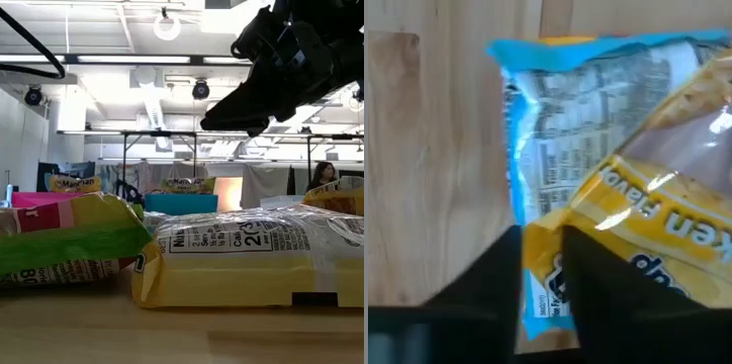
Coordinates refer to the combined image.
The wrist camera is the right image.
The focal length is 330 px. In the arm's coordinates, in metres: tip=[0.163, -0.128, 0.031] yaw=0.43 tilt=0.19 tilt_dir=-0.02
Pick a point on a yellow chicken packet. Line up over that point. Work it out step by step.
Yellow chicken packet: at (697, 233)
Where the gripper would land: (546, 241)
Error right in the picture ≈ 0.042 m
Error up in the picture ≈ 0.008 m
Picture right, in the arm's axes = (cos(yaw), sin(yaw)) = (cos(0.43), sin(0.43)) = (0.909, 0.417)
Picture up, in the arm's axes = (-sin(yaw), cos(yaw)) = (-0.417, 0.909)
Move = error right · picture right + error up · picture up = 0.042 · (0.909, 0.417) + 0.008 · (-0.417, 0.909) = (0.035, 0.025) m
New position = tip + move = (0.163, -0.128) + (0.035, 0.025) = (0.198, -0.103) m
Distance to move = √(0.035² + 0.025²) = 0.043 m
Lined up before moving (within 0.02 m)? 0.043 ≥ 0.02, so no
